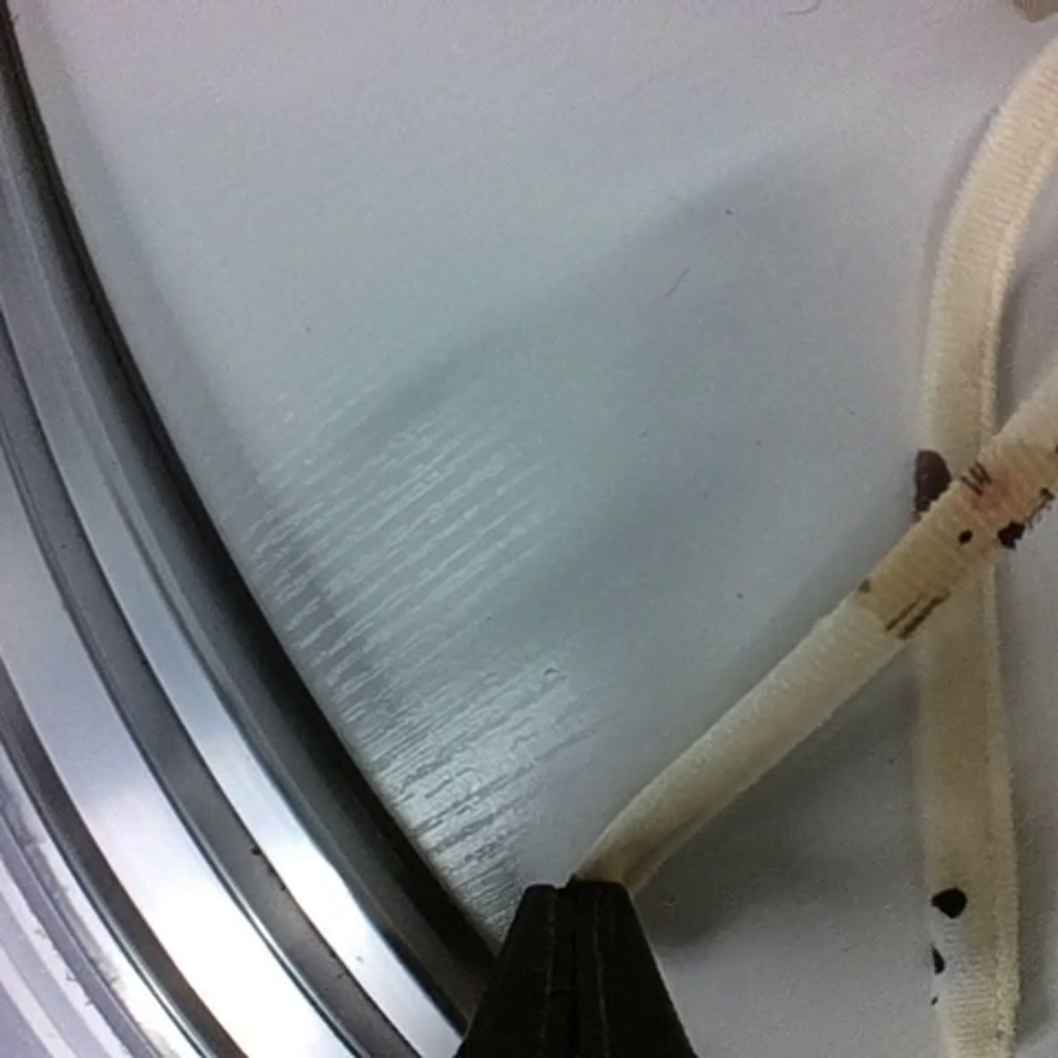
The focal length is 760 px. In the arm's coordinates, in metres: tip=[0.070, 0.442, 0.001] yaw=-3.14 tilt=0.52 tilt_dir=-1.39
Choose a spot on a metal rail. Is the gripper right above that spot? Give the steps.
Metal rail: at (29, 662)
Where the gripper would land: (582, 916)
Gap right in the picture: about -0.092 m
Gap up in the picture: about 0.032 m
Picture right, in the arm's axes = (cos(yaw), sin(yaw)) = (cos(-3.14), sin(-3.14)) = (-1.000, -0.002)
Picture up, in the arm's axes = (-sin(yaw), cos(yaw)) = (0.002, -1.000)
Move = gap right * picture right + gap up * picture up = -0.092 * (-1.000, -0.002) + 0.032 * (0.002, -1.000) = (0.092, -0.032) m
Goal = tip + move = (0.070, 0.442) + (0.092, -0.032) = (0.162, 0.410) m
Distance to move = sqrt(0.092^2 + (-0.032)^2) = 0.097 m
Lined up (within 0.02 m)? 0.097 >= 0.02, so no
